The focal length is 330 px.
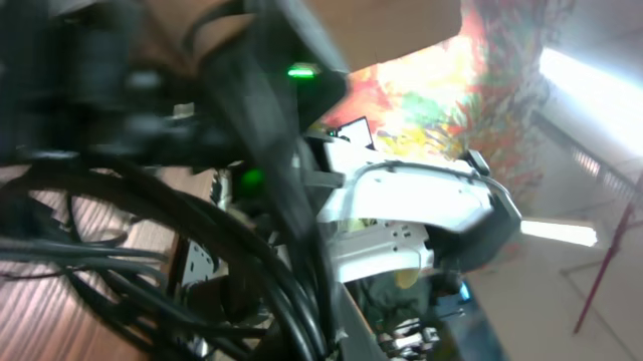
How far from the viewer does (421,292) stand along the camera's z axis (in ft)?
7.686

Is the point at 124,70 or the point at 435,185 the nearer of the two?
the point at 124,70

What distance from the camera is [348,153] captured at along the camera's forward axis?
0.281m

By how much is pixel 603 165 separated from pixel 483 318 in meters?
1.961

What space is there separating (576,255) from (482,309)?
110.1 cm

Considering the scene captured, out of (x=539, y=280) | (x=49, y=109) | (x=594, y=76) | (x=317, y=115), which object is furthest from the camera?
(x=539, y=280)

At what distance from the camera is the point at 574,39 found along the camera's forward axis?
2452 mm

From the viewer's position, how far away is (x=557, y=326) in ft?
10.328

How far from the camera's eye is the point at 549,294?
328.7cm

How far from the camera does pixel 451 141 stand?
9.844ft

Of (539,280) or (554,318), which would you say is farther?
(539,280)

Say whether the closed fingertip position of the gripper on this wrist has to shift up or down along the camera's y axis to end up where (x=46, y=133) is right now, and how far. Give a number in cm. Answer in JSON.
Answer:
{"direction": "up", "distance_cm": 5.1}

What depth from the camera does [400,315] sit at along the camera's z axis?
2.372m

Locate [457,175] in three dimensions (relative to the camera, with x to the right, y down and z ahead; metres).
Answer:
(0.136, -0.006, 0.326)

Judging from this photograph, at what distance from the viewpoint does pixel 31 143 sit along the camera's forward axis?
0.112 metres

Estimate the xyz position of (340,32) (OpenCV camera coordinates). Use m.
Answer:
(0.042, -0.351, 0.764)

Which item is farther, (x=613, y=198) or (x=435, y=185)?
(x=613, y=198)

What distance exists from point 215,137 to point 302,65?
0.227ft

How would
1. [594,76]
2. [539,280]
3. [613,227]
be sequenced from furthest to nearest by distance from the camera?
[539,280] > [613,227] > [594,76]

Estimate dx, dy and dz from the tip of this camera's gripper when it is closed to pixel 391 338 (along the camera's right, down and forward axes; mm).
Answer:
(526, 1161, 2369)

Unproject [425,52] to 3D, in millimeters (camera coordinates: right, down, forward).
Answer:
(796, -995, 2500)

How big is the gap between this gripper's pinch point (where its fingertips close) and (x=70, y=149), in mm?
106

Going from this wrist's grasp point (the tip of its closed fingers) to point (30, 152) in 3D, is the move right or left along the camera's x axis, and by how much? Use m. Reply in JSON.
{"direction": "left", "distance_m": 0.101}

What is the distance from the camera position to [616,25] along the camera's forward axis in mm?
2172

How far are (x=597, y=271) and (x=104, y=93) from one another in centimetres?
383.0

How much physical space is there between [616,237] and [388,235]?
3.241 meters

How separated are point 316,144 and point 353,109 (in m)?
2.468
